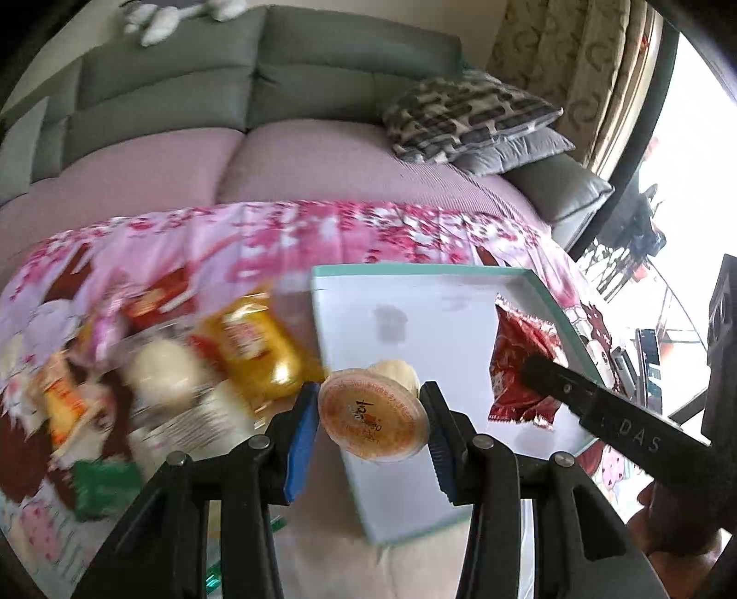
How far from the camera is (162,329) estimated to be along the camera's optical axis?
169 millimetres

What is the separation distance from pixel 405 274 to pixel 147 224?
0.354 m

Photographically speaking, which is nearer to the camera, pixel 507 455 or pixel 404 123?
pixel 507 455

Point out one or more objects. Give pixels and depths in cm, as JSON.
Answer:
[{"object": "round orange-lidded plastic jelly cup", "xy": [372, 420], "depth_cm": 10.4}]

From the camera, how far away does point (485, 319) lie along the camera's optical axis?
29.4 cm

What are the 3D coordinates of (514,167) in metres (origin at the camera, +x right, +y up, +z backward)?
(0.388, 0.397, -0.598)

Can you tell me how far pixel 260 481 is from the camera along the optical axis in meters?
0.062

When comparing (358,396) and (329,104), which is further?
(329,104)

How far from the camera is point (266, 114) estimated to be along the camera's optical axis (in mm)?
689

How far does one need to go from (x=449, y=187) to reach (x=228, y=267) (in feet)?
1.453

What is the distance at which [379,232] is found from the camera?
0.357 metres

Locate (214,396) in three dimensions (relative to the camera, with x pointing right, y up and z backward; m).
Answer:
(-0.100, -0.052, -0.161)

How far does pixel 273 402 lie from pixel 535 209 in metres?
0.757

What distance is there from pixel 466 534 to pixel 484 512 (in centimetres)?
16.2

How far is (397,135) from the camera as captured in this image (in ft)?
1.765

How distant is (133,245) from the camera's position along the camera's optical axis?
0.254 meters

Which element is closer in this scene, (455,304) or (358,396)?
(358,396)

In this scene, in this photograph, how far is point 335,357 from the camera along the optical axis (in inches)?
9.07
